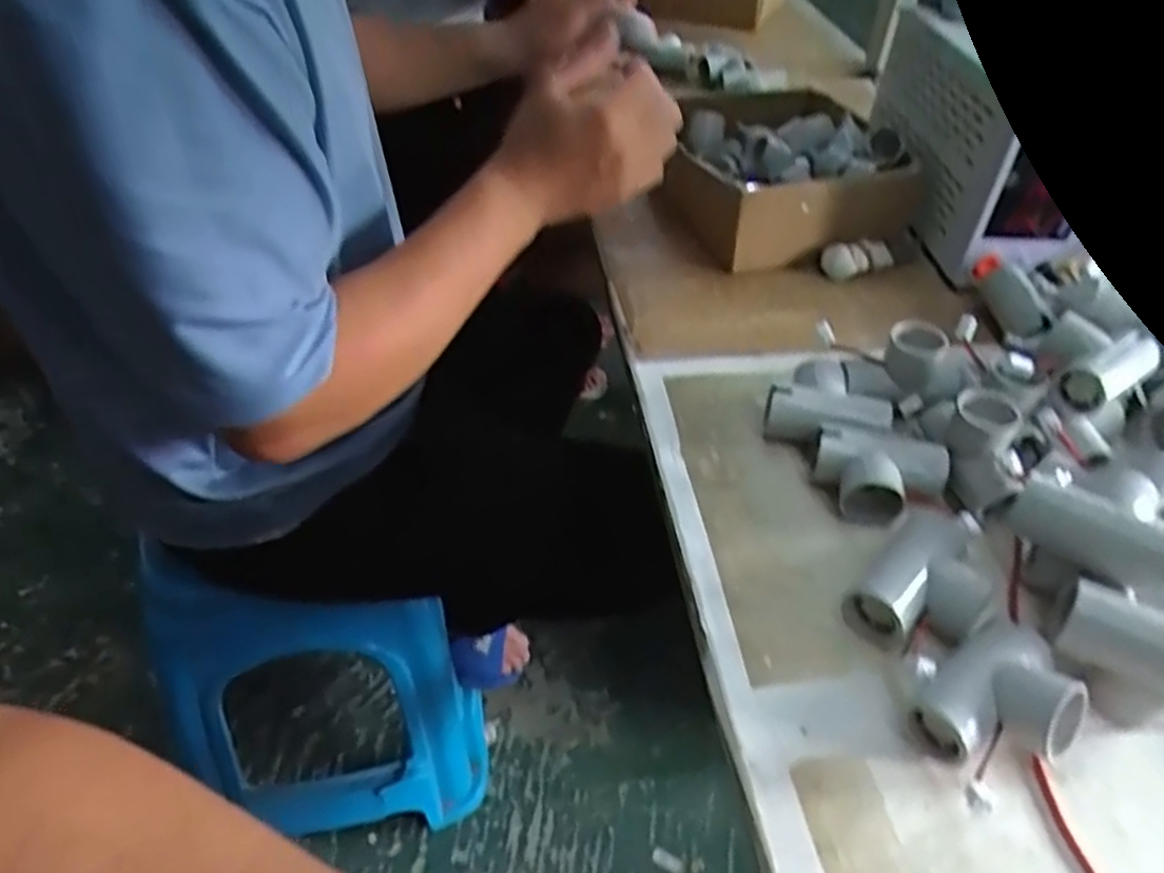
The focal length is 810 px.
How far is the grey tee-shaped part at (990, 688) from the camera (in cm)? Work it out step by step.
Endpoints: (915, 698), (1088, 698)
Real size ≈ 7.8 cm
Apparent size = 1088 - 915 = 173 px
Distance from the camera = focal length * real size / apparent size = 810 * 7.8 / 173 = 36.5 cm
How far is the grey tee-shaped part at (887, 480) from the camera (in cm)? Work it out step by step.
Endpoints: (811, 474), (949, 474)
Real size ≈ 8.1 cm
Apparent size = 949 - 811 = 138 px
Distance from the camera = focal length * real size / apparent size = 810 * 8.1 / 138 = 47.5 cm
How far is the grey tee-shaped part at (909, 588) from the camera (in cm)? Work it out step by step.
Endpoints: (906, 520), (906, 642)
Real size ≈ 6.3 cm
Apparent size = 642 - 520 = 122 px
Distance from the camera = focal length * real size / apparent size = 810 * 6.3 / 122 = 41.8 cm
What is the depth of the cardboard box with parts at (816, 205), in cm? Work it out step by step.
Endpoints: (662, 185), (924, 183)
Real size ≈ 23.8 cm
Apparent size = sqrt((924 - 662)^2 + (185 - 183)^2) = 262 px
Distance from the camera = focal length * real size / apparent size = 810 * 23.8 / 262 = 73.6 cm
